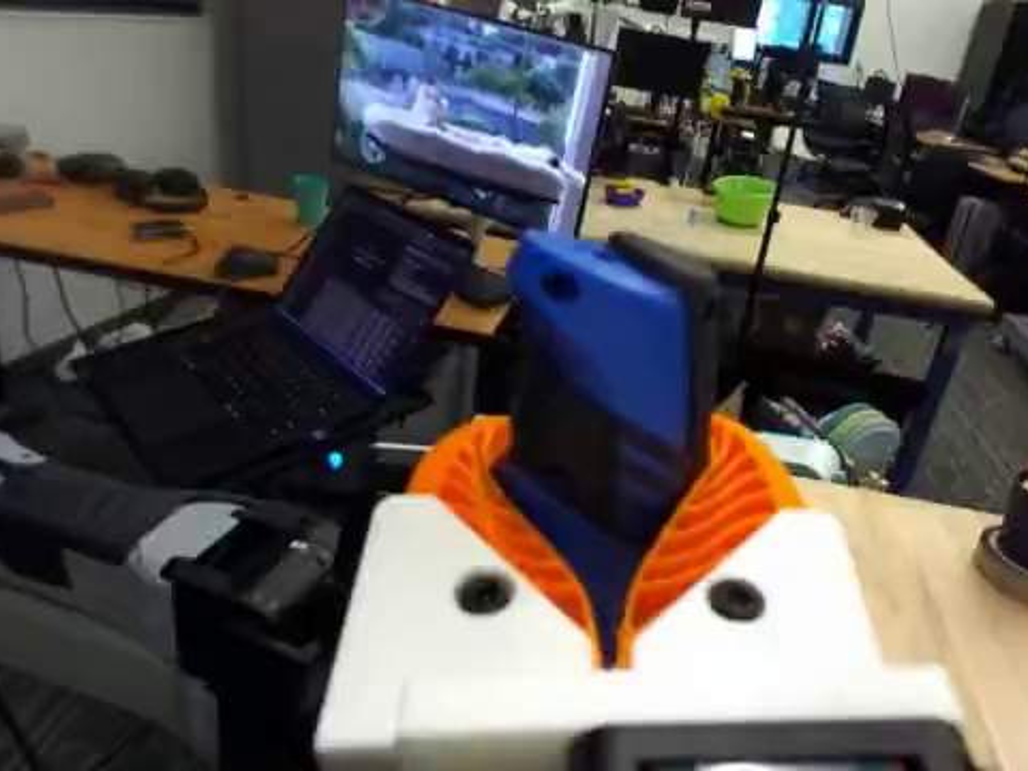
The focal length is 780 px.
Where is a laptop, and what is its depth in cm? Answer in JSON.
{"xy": [228, 392], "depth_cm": 91.2}
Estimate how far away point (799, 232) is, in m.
2.762
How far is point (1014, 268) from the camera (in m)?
4.850
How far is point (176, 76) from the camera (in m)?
3.004
